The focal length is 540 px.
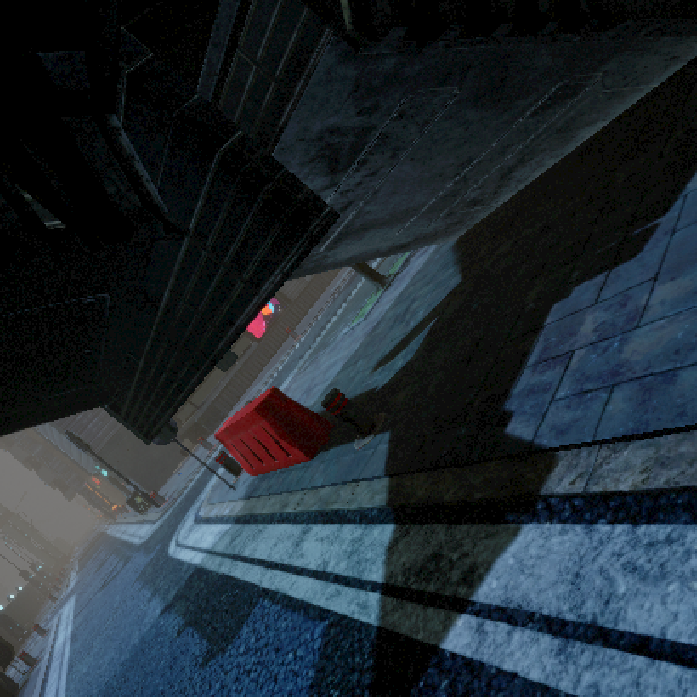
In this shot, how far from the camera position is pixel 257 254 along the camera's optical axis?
7.29 feet

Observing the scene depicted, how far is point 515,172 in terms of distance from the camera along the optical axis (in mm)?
6807

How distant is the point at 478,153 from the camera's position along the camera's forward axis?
18.8 feet

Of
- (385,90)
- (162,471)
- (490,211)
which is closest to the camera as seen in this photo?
(385,90)

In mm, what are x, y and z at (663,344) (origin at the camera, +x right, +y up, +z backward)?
(1515, 26, -2894)

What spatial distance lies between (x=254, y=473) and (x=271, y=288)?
6.61 metres

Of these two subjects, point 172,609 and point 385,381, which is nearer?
point 385,381

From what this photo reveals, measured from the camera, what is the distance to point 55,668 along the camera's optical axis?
11.8m

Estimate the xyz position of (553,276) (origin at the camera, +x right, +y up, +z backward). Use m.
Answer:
(1.61, 0.59, -4.61)

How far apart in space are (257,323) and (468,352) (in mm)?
18648

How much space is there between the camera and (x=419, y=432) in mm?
4539

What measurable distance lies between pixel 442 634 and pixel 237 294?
75.0 inches

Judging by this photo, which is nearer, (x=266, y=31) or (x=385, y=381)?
(x=266, y=31)

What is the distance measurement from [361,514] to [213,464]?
10602mm

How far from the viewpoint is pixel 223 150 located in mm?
1879

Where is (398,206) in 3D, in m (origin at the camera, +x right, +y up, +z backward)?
(0.53, 1.62, -6.26)

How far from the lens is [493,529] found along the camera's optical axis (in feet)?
9.97

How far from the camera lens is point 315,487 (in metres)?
5.75

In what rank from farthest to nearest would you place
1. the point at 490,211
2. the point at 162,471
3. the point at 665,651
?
the point at 162,471 → the point at 490,211 → the point at 665,651

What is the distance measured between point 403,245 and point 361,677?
596 centimetres

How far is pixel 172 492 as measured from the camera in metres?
17.6

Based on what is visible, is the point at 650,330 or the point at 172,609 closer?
the point at 650,330

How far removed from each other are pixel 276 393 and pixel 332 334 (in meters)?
6.44
